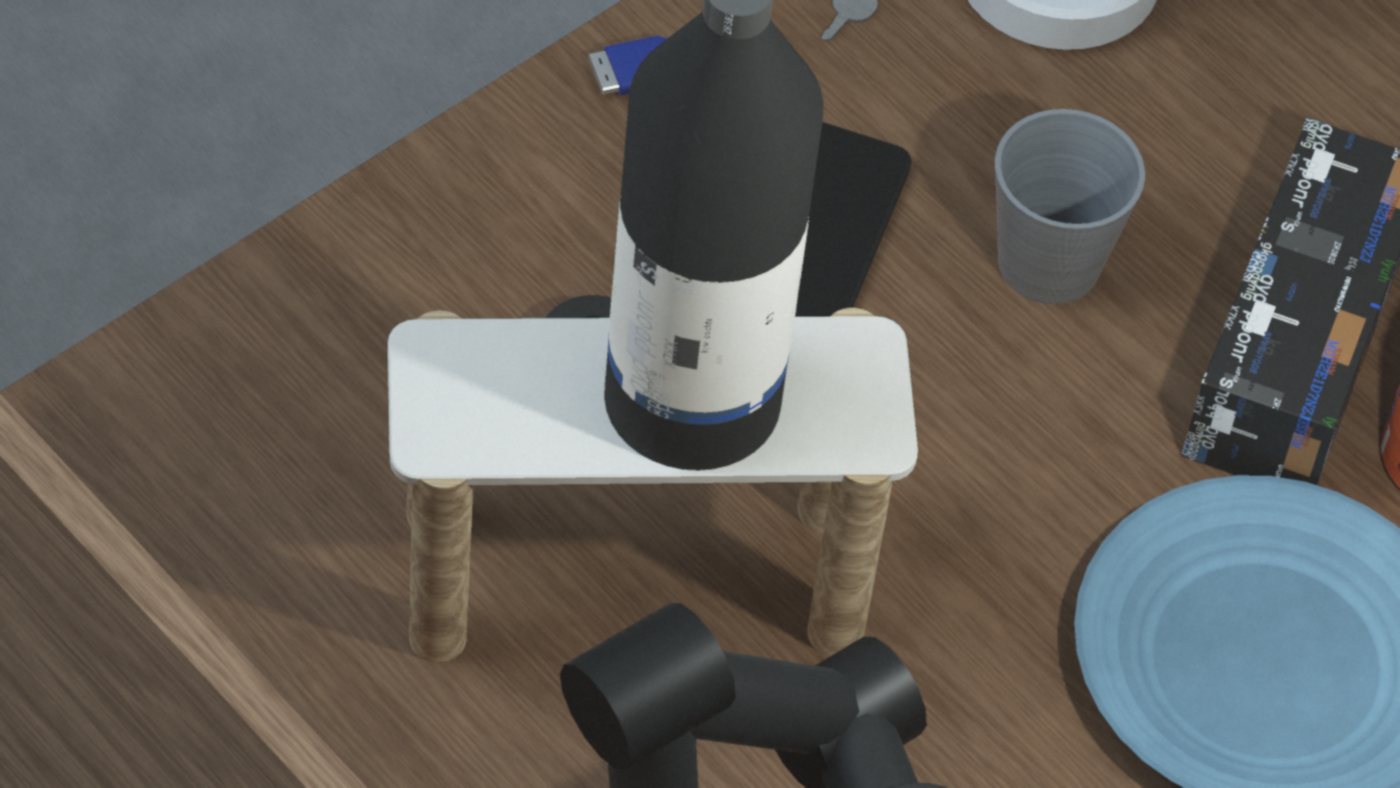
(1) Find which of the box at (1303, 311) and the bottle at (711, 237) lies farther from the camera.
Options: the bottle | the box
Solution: the box
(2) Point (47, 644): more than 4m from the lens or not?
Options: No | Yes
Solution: No
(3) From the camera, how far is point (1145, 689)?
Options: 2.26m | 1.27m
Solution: 2.26m
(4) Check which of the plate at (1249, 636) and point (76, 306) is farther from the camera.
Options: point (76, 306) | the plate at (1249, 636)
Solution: point (76, 306)
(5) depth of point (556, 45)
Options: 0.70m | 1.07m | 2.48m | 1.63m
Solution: 2.48m
